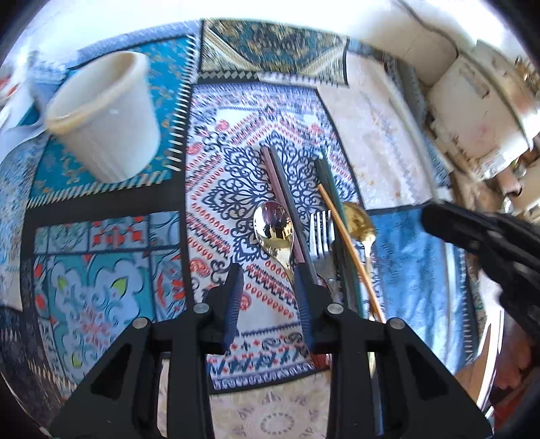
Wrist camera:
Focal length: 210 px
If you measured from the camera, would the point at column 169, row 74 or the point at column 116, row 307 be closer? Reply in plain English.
Between the point at column 169, row 74 and the point at column 116, row 307, the one that comes first in depth is the point at column 116, row 307.

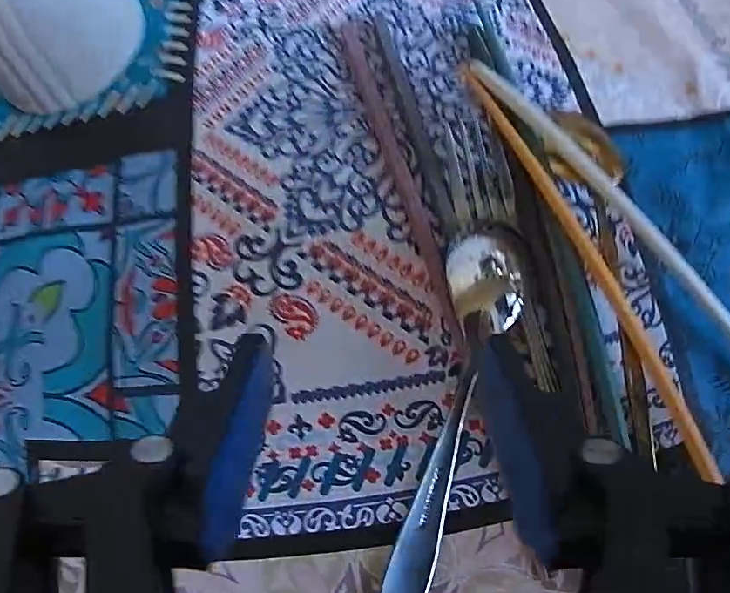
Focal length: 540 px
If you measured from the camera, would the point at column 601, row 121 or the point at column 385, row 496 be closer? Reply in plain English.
Between the point at column 601, row 121 and the point at column 385, row 496, the one that comes first in depth is the point at column 385, row 496.

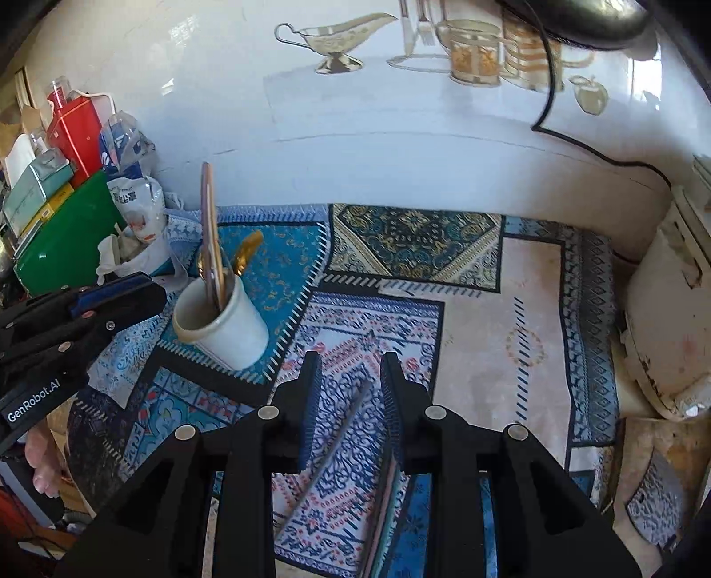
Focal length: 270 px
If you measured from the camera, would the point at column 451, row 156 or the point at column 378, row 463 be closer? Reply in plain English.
Between the point at column 451, row 156 and the point at column 378, row 463, the one that comes first in depth is the point at column 378, row 463.

